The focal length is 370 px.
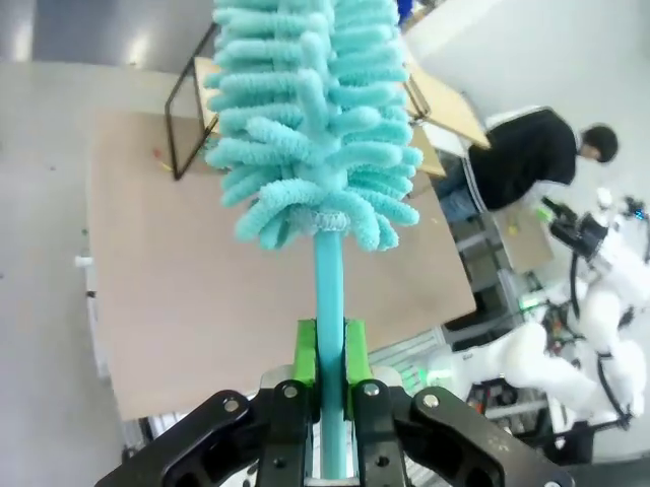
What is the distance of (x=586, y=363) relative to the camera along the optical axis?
2.514 m

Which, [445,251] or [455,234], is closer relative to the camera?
[445,251]

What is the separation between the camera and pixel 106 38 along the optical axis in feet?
5.282

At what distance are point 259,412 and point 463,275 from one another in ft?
4.281

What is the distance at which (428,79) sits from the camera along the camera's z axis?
2.889 ft

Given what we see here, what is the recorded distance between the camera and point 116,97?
61.56 inches

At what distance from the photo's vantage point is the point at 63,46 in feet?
4.629

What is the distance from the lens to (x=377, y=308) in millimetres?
931

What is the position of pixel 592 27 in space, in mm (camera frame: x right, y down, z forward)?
(2086, -1745, 1953)

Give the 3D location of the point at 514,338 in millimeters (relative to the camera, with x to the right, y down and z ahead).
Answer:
(579, 274, 1018)

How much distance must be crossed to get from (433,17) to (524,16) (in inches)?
26.50

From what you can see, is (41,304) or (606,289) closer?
(606,289)

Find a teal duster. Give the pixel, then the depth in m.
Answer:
[316,122], 0.104 m

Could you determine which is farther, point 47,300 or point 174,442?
point 47,300

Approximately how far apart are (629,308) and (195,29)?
267.7 cm

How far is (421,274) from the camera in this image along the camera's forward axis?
44.01 inches

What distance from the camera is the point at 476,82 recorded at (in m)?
2.485

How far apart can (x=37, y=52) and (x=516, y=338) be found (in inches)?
98.54
